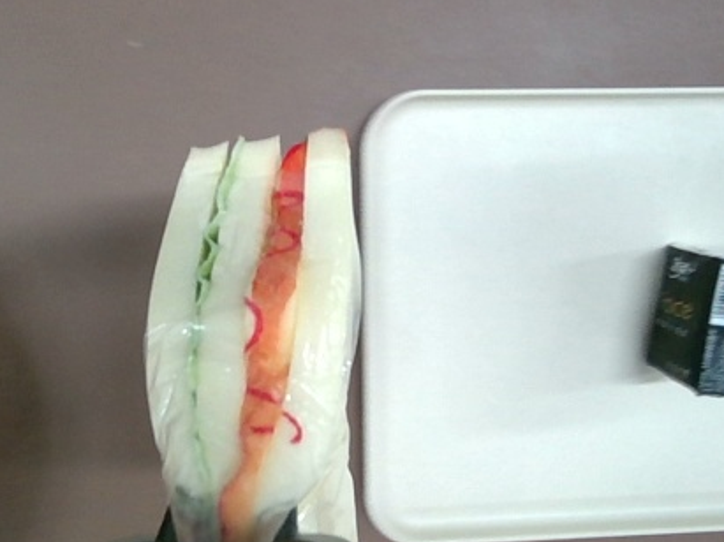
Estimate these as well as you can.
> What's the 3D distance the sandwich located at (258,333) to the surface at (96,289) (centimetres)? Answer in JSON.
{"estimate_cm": 26.9}
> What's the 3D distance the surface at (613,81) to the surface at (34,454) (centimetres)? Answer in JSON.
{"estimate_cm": 39.3}
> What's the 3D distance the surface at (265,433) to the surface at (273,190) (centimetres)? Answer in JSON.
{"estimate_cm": 6.3}
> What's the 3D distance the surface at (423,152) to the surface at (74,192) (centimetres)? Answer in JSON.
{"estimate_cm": 19.4}
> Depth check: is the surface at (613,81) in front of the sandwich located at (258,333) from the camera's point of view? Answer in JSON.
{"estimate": false}
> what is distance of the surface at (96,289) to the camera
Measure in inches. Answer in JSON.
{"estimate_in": 14.9}
